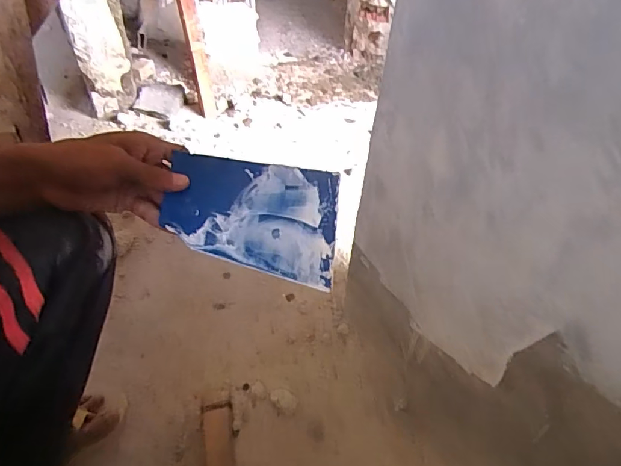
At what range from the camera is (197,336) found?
727 millimetres

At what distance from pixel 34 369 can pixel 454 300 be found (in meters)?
0.513

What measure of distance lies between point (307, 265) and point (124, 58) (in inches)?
37.74

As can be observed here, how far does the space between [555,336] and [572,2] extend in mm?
255

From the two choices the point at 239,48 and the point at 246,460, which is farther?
the point at 239,48

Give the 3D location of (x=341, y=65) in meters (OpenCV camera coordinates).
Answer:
(0.103, -0.557, 1.496)

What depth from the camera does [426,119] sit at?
0.435 meters

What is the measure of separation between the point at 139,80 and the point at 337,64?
2.073 ft

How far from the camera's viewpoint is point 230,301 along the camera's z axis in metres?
0.777

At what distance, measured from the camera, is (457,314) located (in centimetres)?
48.9

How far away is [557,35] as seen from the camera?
1.001 ft

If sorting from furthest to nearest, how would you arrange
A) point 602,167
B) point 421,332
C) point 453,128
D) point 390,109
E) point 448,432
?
1. point 448,432
2. point 421,332
3. point 390,109
4. point 453,128
5. point 602,167

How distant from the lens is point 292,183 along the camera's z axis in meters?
0.391

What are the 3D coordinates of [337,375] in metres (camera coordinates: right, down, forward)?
(0.042, 0.219, 0.690)

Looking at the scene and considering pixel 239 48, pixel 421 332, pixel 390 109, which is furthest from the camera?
pixel 239 48

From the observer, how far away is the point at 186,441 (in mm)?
605

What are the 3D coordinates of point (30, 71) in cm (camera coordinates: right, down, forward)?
(-34.5, -19.9, 55.2)

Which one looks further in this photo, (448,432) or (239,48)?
(239,48)

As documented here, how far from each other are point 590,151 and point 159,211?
1.078ft

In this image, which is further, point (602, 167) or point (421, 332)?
point (421, 332)

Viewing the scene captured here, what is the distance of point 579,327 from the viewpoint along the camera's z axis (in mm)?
355

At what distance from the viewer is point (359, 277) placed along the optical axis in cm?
65.6

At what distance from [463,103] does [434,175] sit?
0.081 metres
